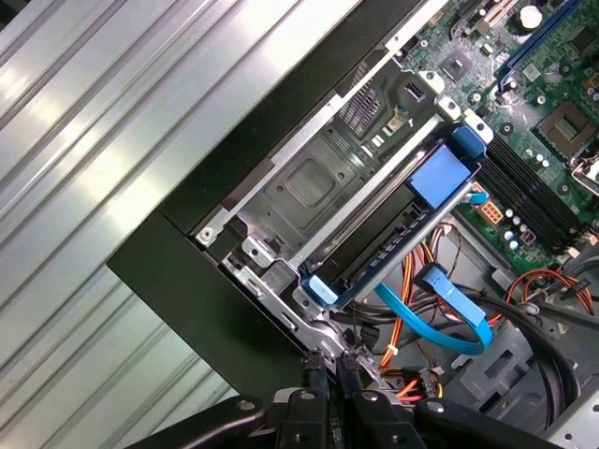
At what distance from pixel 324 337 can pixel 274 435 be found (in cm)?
7.4

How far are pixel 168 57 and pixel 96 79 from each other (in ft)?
0.225

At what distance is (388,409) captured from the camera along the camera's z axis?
0.108 meters

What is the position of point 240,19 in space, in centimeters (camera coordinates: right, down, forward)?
(-5.4, -19.3, 33.7)

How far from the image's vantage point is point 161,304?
16.7 centimetres

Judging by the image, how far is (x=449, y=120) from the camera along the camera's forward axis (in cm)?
18.4

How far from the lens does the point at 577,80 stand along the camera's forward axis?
32.5 centimetres

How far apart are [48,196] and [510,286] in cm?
42.1

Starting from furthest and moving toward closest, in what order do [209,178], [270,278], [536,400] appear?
[536,400], [270,278], [209,178]

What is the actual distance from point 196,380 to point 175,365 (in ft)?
0.077

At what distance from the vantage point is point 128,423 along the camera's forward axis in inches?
13.32

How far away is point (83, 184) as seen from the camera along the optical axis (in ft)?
1.101

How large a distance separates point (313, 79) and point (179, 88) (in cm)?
21.5

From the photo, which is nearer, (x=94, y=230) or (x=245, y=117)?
(x=245, y=117)

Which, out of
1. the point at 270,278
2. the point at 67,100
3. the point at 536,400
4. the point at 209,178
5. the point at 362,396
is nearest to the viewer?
the point at 362,396

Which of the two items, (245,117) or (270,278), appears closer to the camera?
(245,117)

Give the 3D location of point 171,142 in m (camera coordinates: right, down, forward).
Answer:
(-0.117, -0.079, 0.337)

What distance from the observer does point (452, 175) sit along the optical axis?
184 mm

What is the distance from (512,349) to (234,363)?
229 millimetres

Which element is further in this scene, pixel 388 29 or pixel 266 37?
pixel 266 37

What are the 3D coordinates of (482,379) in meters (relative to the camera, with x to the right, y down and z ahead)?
(0.142, 0.117, 0.285)

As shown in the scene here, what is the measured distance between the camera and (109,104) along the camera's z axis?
33.5 cm

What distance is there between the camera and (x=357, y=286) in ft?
0.633
